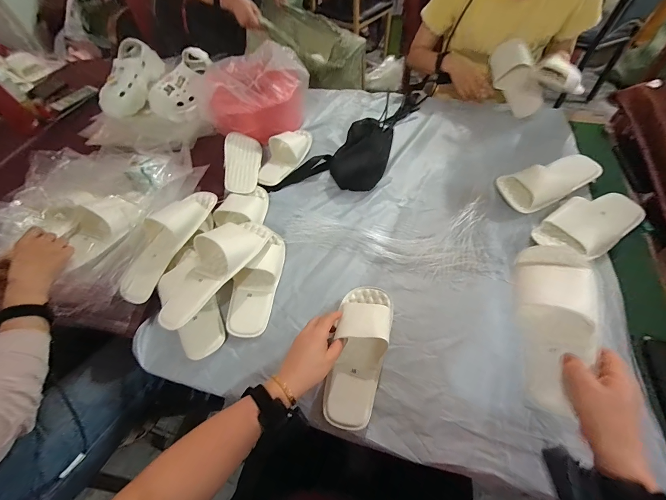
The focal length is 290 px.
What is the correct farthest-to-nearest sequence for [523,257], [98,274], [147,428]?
[147,428] → [98,274] → [523,257]

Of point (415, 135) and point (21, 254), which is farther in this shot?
point (415, 135)

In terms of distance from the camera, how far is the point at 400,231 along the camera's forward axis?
0.649 meters

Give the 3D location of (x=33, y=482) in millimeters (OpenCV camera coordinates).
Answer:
(-497, 386, 476)

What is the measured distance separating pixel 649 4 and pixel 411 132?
168.3 cm

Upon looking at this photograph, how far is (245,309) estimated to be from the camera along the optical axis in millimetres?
564

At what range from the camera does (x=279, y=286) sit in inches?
23.39

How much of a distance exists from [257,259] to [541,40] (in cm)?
103.3

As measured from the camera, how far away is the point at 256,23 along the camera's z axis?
1.025 metres

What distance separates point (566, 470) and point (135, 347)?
0.690 metres

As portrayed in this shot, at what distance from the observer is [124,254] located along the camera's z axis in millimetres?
609

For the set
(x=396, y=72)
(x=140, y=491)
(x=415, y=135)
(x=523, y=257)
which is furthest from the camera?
(x=396, y=72)

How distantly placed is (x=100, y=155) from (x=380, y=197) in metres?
0.804

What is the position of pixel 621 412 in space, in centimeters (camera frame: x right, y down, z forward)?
(32.0, 18.1, 31.8)

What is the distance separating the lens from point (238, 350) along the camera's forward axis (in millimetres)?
537

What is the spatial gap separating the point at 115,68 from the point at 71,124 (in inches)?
9.70

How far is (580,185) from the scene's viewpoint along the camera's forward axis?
663mm

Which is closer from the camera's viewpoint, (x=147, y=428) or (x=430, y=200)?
(x=430, y=200)

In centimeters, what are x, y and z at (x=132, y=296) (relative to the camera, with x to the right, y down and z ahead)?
(-40.3, 9.4, 57.6)

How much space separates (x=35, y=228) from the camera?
53.6 cm

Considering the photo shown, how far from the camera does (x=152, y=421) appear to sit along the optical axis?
3.003 ft

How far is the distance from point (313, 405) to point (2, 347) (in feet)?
1.569

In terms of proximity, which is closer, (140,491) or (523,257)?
(140,491)
